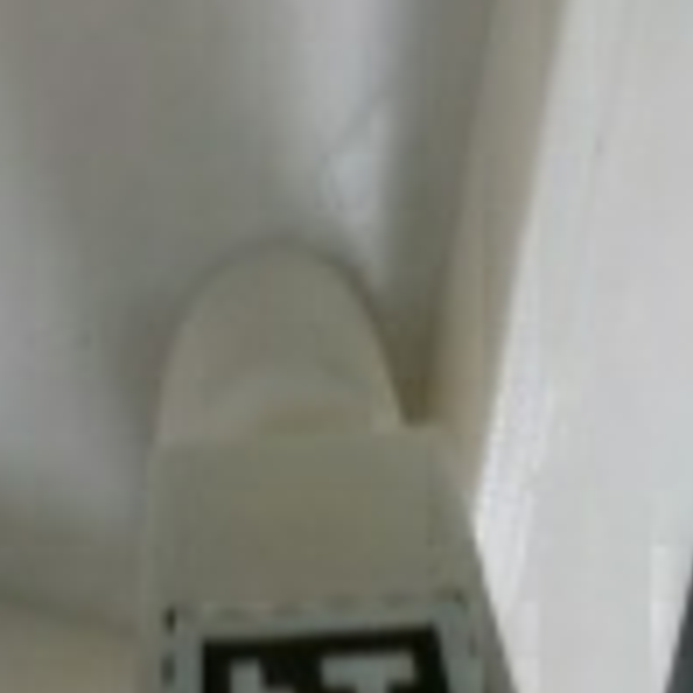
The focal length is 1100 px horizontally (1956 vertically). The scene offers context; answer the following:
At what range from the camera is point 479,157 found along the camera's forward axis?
142mm

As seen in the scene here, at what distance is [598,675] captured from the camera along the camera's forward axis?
0.440ft

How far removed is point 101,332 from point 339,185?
0.109 feet

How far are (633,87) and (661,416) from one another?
22mm

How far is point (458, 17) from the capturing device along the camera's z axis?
144 millimetres

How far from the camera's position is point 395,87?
14.5 centimetres

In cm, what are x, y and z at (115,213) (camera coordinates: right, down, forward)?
(-3.0, -1.0, 14.3)

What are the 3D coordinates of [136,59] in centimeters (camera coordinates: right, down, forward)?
(-2.7, -2.0, 14.0)

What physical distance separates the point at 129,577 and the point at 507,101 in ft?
0.206

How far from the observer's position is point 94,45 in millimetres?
138

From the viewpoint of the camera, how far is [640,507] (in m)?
0.130

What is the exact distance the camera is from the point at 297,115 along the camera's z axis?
5.65 inches

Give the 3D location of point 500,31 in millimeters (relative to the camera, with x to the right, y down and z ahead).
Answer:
(19, -22, 140)

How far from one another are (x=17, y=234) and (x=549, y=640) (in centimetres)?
7.3

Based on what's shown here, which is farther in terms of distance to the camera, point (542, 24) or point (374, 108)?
point (374, 108)

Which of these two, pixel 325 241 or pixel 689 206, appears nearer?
pixel 689 206

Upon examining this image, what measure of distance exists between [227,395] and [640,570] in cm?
5.0

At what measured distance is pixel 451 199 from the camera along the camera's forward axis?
0.148 m

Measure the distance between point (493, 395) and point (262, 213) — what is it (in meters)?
0.036

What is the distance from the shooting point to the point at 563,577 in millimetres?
131
